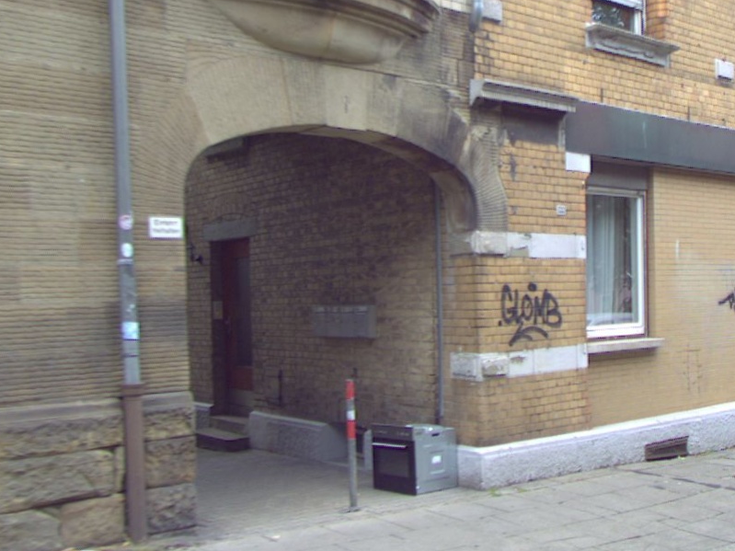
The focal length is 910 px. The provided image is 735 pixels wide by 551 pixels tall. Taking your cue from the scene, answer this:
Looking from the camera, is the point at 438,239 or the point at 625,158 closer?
the point at 438,239

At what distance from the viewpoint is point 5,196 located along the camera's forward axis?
5.78 metres

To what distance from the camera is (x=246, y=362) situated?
12193 millimetres

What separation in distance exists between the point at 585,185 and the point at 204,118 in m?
4.30

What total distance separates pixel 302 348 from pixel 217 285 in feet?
7.69

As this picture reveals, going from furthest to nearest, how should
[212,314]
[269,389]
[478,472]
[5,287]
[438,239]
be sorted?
[212,314] > [269,389] > [438,239] > [478,472] > [5,287]

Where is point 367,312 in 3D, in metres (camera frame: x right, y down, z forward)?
(0.01, 0.37, 9.48)

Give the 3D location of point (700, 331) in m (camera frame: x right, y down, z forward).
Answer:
(3.93, 0.64, 10.57)

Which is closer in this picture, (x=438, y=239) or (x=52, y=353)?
(x=52, y=353)

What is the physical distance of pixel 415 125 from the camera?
25.8 ft

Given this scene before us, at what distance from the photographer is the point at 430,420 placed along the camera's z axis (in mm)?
8849

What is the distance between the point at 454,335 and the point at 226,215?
4622 millimetres

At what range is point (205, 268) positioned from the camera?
1258cm

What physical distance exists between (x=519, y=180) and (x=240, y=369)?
17.3ft

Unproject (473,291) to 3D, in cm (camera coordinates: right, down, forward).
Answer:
(98, 14, 834)

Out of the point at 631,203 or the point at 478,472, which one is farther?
the point at 631,203

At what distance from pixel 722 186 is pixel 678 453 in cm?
316

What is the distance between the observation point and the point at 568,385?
9008 mm

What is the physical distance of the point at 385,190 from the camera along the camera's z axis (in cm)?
940

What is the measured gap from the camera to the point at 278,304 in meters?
11.1

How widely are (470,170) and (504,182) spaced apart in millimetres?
424

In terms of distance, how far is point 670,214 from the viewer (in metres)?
10.2

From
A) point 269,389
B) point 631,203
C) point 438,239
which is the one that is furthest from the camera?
point 269,389
